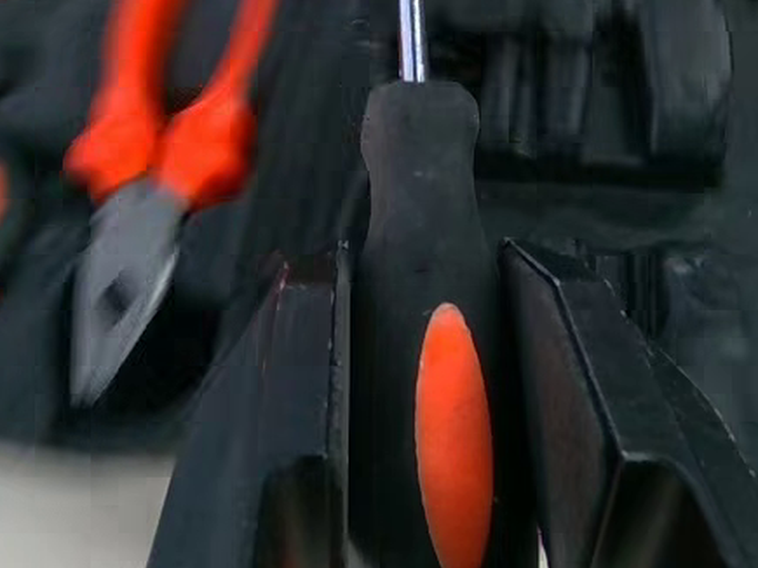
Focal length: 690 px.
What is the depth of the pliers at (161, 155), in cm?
16.1
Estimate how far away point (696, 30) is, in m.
0.160
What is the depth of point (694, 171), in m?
0.153
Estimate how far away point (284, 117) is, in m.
0.158
